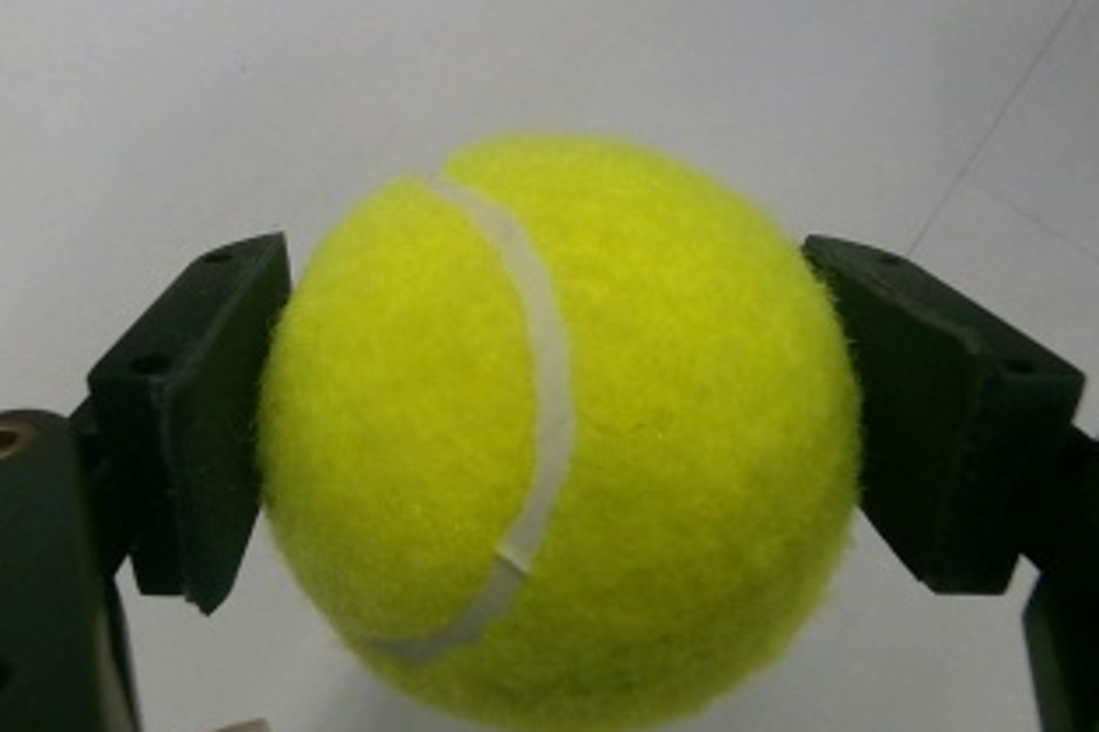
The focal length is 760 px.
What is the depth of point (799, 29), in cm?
24.2
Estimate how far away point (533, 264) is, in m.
0.078
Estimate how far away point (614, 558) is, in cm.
7.3
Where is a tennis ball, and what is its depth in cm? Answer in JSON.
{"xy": [561, 397], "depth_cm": 7.4}
